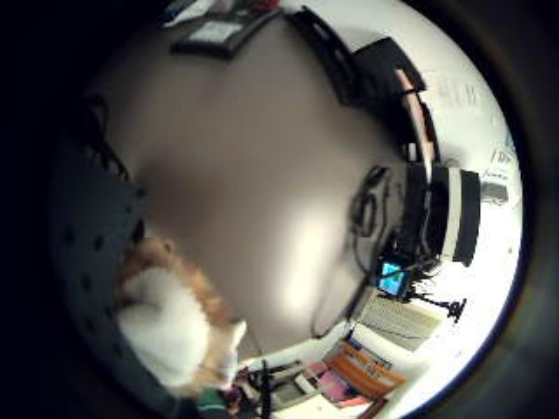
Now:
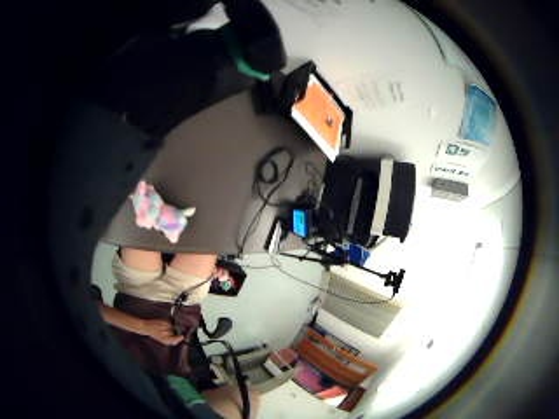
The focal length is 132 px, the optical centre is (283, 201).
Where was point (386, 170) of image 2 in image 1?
[455, 181]
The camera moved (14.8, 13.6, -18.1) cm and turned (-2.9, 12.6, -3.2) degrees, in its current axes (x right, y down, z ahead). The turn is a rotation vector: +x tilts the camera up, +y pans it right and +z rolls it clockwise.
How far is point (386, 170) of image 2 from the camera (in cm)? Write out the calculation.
Same point in image 1: (455, 181)
Lens distortion: too large to triangulate
Depth ~ 75.2 cm
